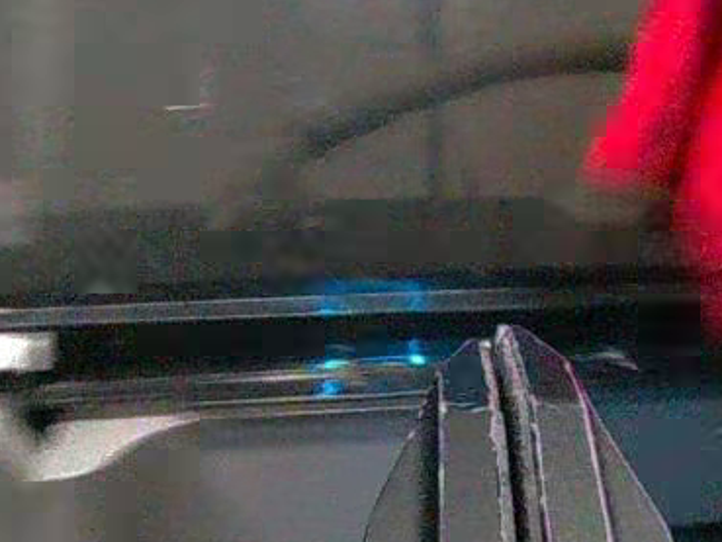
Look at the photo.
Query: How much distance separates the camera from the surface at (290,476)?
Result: 28.3 centimetres.
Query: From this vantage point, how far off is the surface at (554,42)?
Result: 26.6 centimetres.
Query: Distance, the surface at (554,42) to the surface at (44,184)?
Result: 17.5 centimetres.
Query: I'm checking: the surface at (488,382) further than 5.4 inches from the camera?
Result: No.
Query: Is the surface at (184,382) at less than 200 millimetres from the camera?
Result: No.
